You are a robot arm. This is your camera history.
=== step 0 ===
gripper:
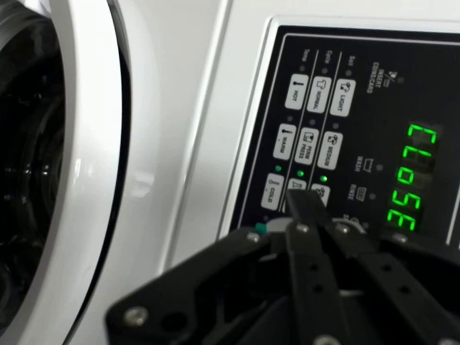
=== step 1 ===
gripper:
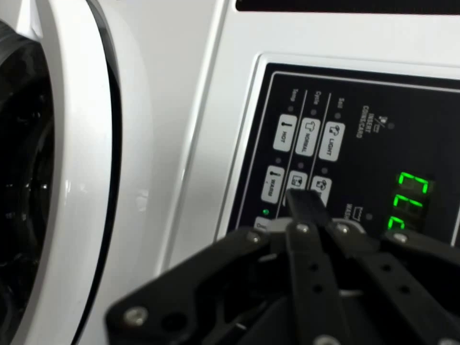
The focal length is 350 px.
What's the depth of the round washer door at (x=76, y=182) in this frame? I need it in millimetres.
roughly 274 millimetres
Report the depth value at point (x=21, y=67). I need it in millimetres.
roughly 450 millimetres
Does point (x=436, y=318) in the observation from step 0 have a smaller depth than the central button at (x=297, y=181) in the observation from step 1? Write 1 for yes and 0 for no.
1
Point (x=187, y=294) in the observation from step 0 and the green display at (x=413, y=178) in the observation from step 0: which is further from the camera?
the green display at (x=413, y=178) in the observation from step 0
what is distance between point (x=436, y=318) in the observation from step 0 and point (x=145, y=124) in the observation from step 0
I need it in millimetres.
roughly 253 millimetres
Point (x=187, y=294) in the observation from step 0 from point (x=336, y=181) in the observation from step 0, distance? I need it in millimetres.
roughly 142 millimetres
